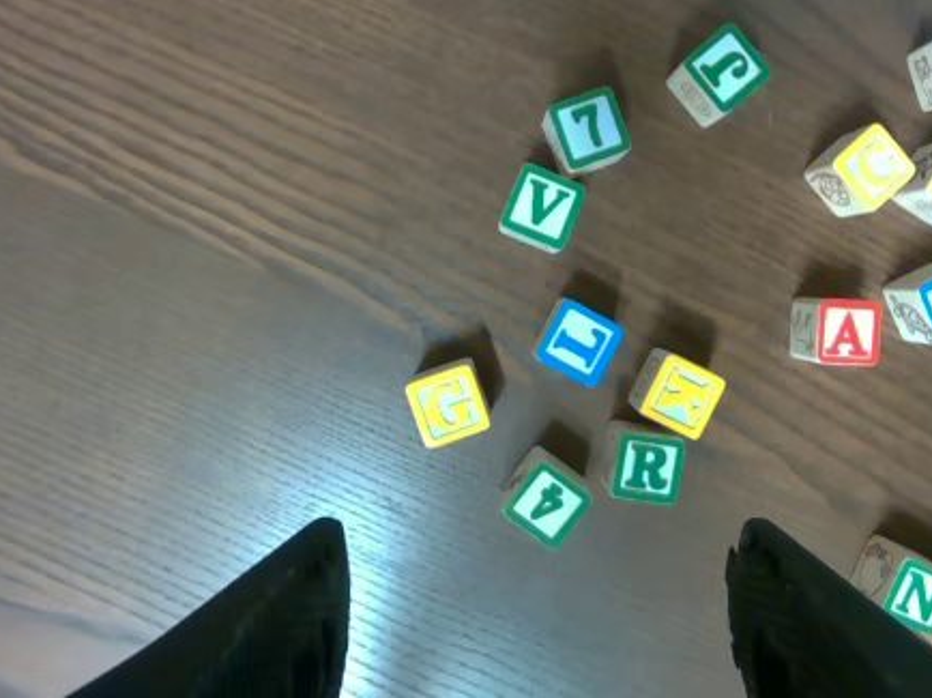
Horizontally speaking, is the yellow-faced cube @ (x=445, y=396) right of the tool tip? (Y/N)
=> N
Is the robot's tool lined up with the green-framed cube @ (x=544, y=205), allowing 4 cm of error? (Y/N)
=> Y
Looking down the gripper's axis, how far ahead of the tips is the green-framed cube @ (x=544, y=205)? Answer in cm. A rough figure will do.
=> Approximately 22 cm
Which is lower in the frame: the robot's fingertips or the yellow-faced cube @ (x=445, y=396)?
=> The robot's fingertips
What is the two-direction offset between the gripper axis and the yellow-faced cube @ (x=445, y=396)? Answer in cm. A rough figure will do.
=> Left: 4 cm, then down: 9 cm
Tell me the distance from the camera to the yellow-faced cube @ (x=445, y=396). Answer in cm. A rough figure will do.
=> Approximately 30 cm
